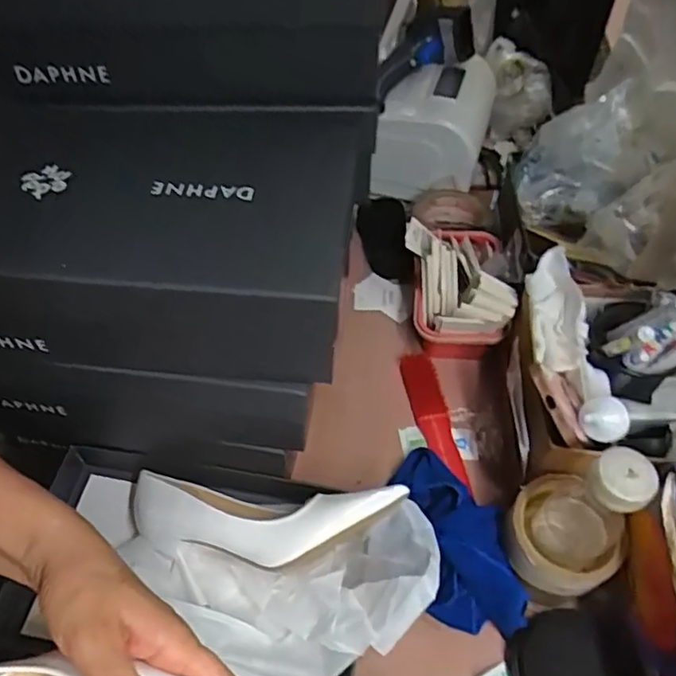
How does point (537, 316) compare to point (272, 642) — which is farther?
point (537, 316)

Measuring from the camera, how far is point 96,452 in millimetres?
577

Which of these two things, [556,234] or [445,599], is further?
[556,234]

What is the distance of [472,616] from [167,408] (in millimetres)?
309

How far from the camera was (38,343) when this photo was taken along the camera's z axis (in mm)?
422

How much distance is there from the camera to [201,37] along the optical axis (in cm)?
46.7

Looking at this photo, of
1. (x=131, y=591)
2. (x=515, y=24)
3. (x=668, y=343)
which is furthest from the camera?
(x=515, y=24)

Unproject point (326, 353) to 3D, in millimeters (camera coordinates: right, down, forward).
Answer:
(-8, 11, 410)

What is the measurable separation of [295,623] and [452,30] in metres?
0.703

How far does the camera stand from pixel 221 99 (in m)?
0.496

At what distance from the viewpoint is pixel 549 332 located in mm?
587

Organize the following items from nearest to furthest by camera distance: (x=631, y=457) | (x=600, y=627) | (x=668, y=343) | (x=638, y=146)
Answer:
(x=631, y=457), (x=600, y=627), (x=668, y=343), (x=638, y=146)

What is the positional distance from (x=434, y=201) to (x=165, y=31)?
1.411ft

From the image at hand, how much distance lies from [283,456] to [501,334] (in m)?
0.272

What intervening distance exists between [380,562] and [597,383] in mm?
278

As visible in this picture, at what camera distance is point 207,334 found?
0.402 m

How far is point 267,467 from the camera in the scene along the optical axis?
1.783ft

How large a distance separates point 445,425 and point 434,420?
0.012m

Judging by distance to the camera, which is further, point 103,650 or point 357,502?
point 357,502

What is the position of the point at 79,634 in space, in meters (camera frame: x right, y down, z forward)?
(-0.126, 0.144, 0.281)

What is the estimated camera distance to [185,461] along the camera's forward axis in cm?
55.7

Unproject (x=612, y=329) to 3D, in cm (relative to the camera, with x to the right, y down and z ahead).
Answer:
(26.1, -0.7, 58.8)

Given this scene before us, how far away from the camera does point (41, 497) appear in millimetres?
341
